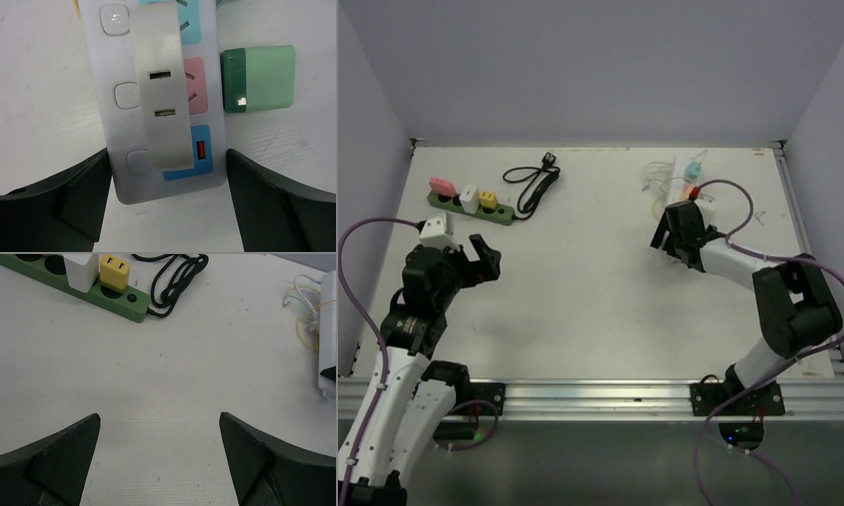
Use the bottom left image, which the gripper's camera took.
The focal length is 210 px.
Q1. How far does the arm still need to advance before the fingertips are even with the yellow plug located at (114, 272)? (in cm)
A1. 24.7 centimetres

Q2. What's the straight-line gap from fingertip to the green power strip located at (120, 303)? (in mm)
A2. 258 millimetres

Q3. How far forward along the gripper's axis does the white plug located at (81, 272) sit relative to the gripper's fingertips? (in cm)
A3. 22.9 centimetres

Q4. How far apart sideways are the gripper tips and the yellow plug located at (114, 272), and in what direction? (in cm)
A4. 7.7 centimetres left

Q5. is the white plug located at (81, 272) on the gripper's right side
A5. No

